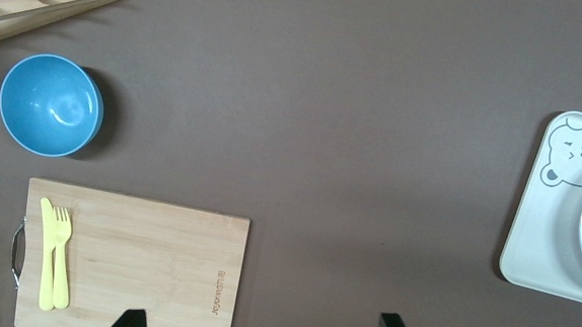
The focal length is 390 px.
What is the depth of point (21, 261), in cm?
60.0
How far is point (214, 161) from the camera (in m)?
0.579
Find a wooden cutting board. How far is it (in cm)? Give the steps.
Location: (161, 258)
Endpoints: (26, 252), (236, 293)
Apparent span = sqrt((236 - 26)**2 + (293 - 252)**2) = 214 px
Real span ~ 32.4 cm
Distance from the camera = focal length * real span / apparent span = 390 * 32.4 / 214 = 59.0 cm
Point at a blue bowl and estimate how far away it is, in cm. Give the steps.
Location: (49, 100)
Endpoints: (12, 136), (87, 74)
Apparent span = sqrt((87 - 12)**2 + (136 - 74)**2) = 97 px
Real span ~ 13.2 cm
Distance from the camera = focal length * real span / apparent span = 390 * 13.2 / 97 = 53.1 cm
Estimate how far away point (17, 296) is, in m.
0.599
